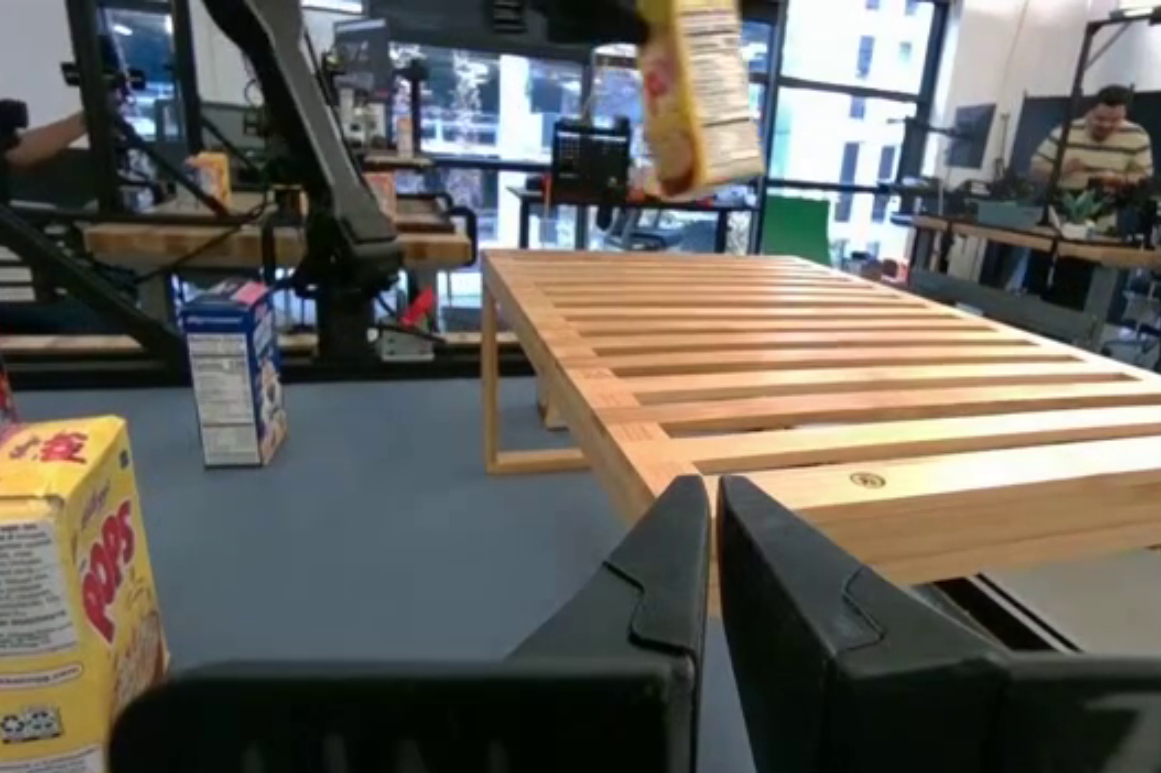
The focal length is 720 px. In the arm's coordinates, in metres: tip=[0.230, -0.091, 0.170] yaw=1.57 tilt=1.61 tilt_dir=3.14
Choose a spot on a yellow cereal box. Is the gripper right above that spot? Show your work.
Yellow cereal box: at (701, 133)
Where the gripper would land: below the image
Gap right in the image ≈ 0.009 m
Gap up in the image ≈ 0.326 m
Image right, in the arm's axes = (cos(yaw), sin(yaw)) = (cos(1.57), sin(1.57)) = (0.001, 1.000)
Image up, in the arm's axes = (-sin(yaw), cos(yaw)) = (-1.000, 0.001)
Move = gap right × image right + gap up × image up = 0.009 × (0.001, 1.000) + 0.326 × (-1.000, 0.001) = (-0.326, 0.009) m
Goal = tip + move = (0.230, -0.091) + (-0.326, 0.009) = (-0.096, -0.082) m
Length of the move = √((-0.326)² + 0.009²) = 0.326 m
Lined up (within 0.02 m)? 0.326 ≥ 0.02, so no
